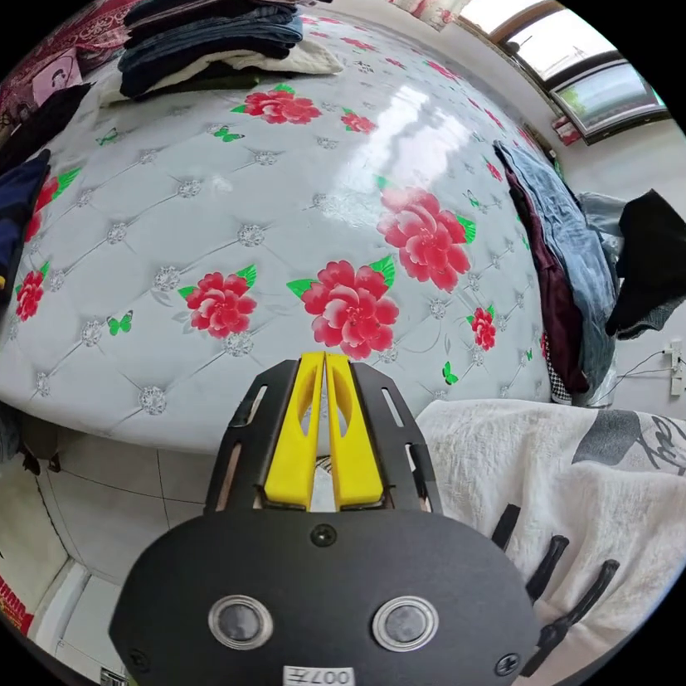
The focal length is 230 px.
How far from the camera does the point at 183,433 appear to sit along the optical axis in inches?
8.66

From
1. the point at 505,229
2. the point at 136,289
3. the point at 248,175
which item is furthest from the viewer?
the point at 505,229

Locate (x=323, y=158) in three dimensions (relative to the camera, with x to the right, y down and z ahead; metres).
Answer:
(-0.029, -0.311, 0.323)

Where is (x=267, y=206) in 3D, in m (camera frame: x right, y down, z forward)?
(-0.102, -0.191, 0.284)

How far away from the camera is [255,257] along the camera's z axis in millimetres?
275

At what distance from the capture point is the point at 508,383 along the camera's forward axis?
17.15 inches

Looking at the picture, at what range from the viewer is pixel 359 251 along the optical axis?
0.33 meters

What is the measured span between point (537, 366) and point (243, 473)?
0.72 metres

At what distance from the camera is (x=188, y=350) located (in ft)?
0.76

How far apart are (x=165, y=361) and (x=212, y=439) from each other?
0.354 feet

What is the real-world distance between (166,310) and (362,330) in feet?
0.83

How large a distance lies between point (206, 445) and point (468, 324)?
17.87 inches

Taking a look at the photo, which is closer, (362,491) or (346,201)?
(362,491)

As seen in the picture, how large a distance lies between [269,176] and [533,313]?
694 mm

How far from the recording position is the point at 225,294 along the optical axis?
0.26 meters

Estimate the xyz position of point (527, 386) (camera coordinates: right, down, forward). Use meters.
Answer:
(0.465, 0.102, 0.476)

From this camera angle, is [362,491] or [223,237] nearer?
[362,491]

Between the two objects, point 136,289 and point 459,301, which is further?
point 459,301

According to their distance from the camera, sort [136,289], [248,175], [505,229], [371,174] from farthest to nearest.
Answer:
1. [505,229]
2. [371,174]
3. [248,175]
4. [136,289]

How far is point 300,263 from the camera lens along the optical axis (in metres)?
0.30

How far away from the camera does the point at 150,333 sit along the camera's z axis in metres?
0.22

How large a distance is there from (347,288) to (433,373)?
0.611 ft

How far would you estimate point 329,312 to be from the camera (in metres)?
0.30
